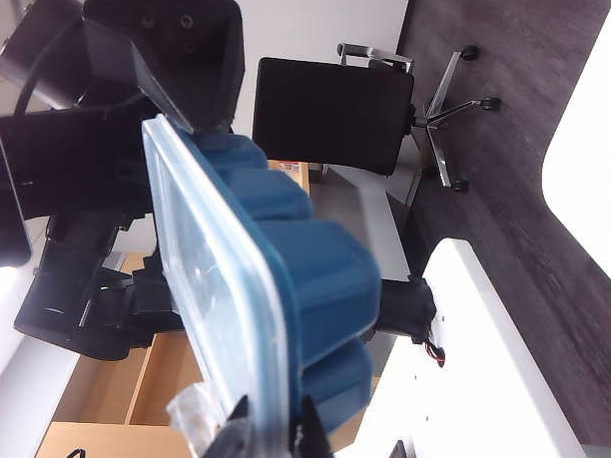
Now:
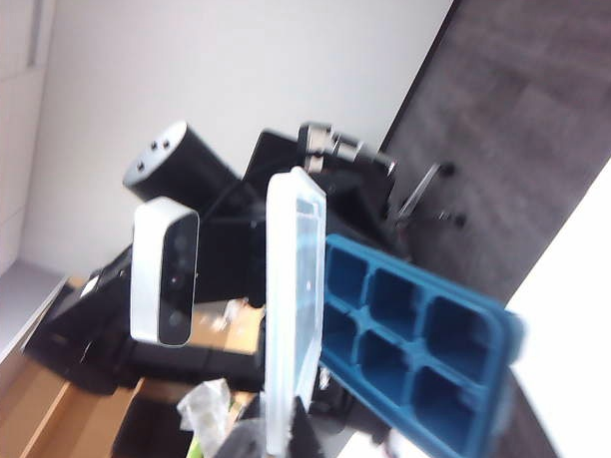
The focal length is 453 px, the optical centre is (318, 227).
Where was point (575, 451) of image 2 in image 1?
out of view
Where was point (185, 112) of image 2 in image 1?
hidden
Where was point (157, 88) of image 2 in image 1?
hidden
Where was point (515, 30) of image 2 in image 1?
out of view
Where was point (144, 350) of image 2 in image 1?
[145, 297]
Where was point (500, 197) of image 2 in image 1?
[534, 65]
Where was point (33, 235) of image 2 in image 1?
hidden
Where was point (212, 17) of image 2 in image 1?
out of view
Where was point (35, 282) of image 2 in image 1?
hidden
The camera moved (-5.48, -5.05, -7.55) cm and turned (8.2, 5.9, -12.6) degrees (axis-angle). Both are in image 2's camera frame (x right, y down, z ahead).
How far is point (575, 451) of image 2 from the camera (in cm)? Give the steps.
In image 1: out of view, so can't triangulate
Depth ~ 40.6 cm
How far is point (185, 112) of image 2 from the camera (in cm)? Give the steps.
In image 1: hidden, so can't triangulate
Depth ~ 302.8 cm
